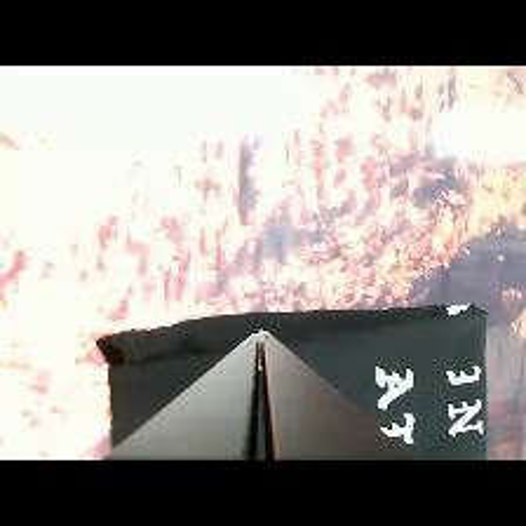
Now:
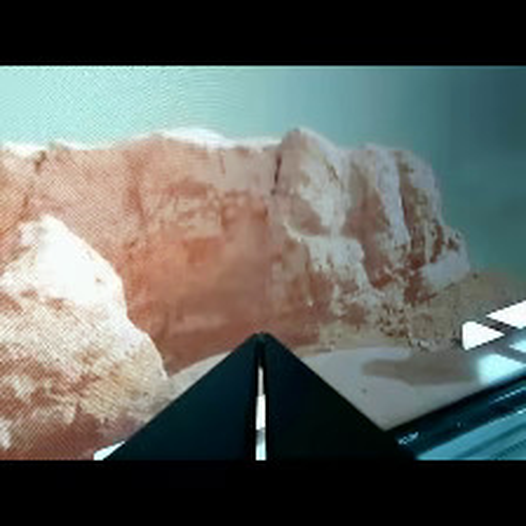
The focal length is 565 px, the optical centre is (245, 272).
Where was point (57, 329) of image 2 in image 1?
out of view
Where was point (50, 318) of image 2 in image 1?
out of view
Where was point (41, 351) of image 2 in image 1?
out of view
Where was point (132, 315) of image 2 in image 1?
out of view
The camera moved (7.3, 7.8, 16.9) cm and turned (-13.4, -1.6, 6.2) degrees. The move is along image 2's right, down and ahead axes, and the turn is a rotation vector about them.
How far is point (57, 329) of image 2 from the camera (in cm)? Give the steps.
Match in image 1: out of view, so can't triangulate
Depth ≈ 24.7 cm
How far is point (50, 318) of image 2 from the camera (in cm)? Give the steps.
Match in image 1: out of view, so can't triangulate
Depth ≈ 24.5 cm
